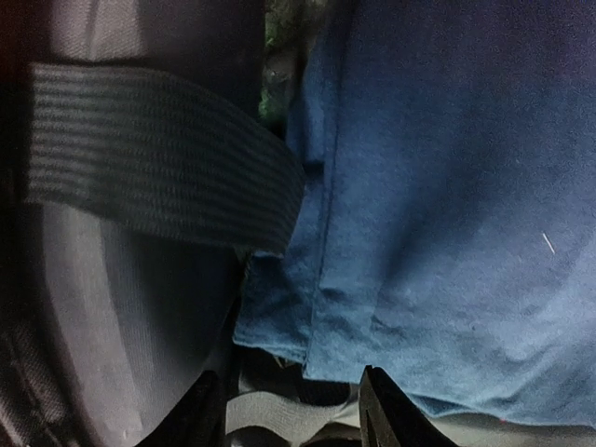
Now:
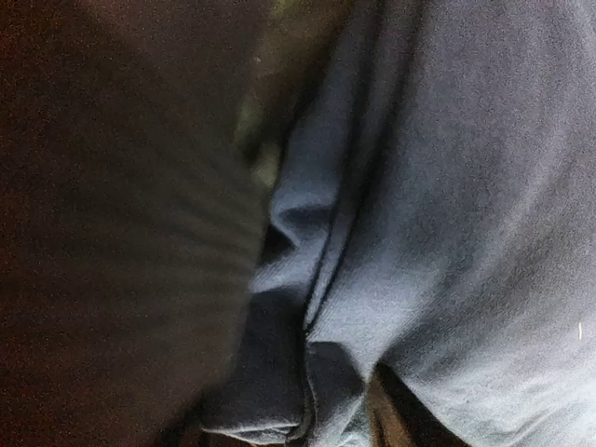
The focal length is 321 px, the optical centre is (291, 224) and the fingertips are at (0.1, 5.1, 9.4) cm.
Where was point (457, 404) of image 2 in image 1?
[464, 330]
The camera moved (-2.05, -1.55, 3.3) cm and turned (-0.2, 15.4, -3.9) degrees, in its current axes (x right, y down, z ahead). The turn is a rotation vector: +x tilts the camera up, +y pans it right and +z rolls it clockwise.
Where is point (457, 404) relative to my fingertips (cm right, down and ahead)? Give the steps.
Match in image 1: (464, 330)
Lens distortion: too large to triangulate
Depth by eye: about 7.8 cm
Right of the camera: about 5.0 cm
Down from the camera: about 5.4 cm
From the fingertips = (right, down, depth) - fingertips = (5.0, 5.4, 7.8) - (0.1, 5.1, 9.4) = (4.9, 0.3, -1.6) cm
Is that point where the fingertips would close? maybe
